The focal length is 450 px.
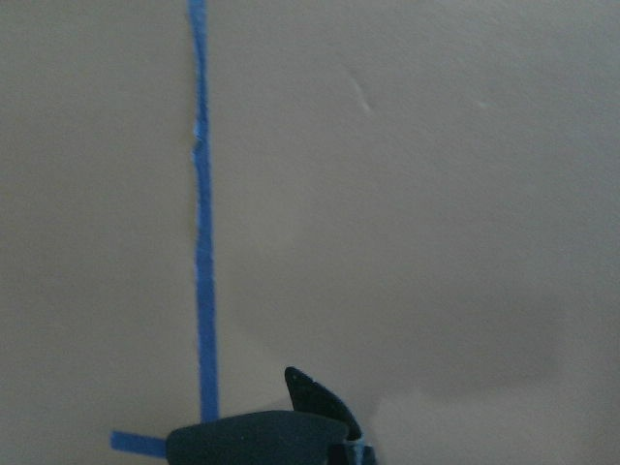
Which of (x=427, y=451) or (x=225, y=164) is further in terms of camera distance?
(x=225, y=164)

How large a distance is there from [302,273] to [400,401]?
6.8cm

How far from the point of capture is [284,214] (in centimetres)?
20.0

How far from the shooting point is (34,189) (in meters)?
0.24

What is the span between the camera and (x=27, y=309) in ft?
0.80

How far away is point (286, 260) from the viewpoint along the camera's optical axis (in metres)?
0.20

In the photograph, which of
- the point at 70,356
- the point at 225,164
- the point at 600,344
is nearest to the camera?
the point at 600,344

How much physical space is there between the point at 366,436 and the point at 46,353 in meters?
0.17

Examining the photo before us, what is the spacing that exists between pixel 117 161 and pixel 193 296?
0.255 feet

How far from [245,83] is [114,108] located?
7.1 centimetres

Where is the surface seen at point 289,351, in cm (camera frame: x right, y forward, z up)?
(-1.0, 20.2, -5.4)

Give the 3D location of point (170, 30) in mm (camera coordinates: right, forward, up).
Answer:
(-66, 211, 95)

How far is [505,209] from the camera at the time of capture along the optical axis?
174 mm

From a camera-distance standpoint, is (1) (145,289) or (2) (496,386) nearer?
(2) (496,386)

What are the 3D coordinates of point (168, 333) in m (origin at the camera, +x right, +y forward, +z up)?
(-0.070, 0.219, -0.050)

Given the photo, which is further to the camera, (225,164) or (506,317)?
(225,164)

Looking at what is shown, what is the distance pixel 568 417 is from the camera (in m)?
0.17

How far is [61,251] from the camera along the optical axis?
0.23m

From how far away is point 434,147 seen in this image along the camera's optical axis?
18.0cm

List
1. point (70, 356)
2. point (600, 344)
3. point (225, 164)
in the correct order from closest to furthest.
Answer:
point (600, 344), point (225, 164), point (70, 356)

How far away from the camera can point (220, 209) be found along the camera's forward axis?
20.8 centimetres
